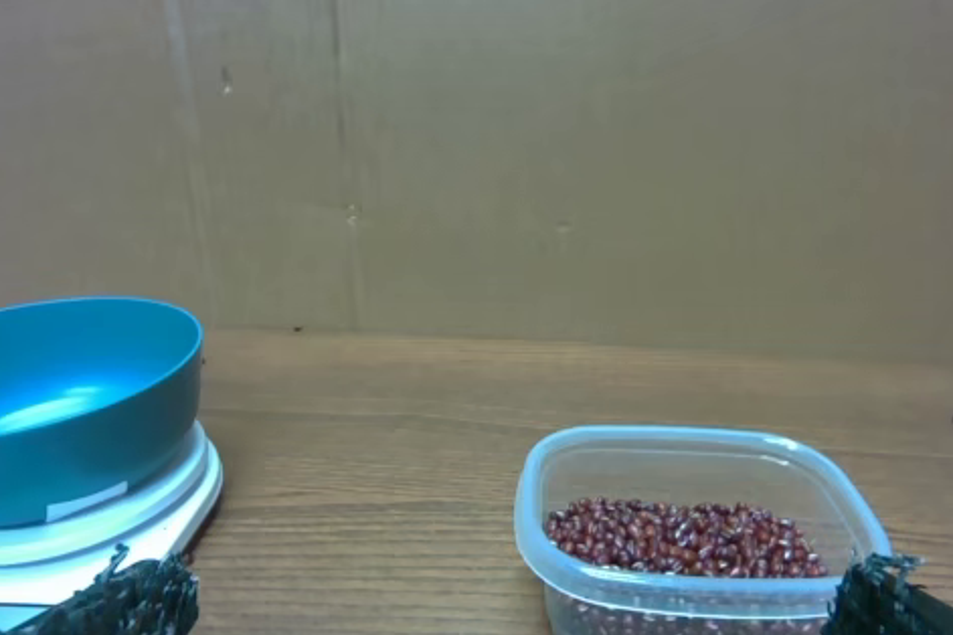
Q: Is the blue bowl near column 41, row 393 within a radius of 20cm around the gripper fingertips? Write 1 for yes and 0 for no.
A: 0
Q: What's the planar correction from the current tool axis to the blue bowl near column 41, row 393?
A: left: 29.7cm and down: 11.5cm
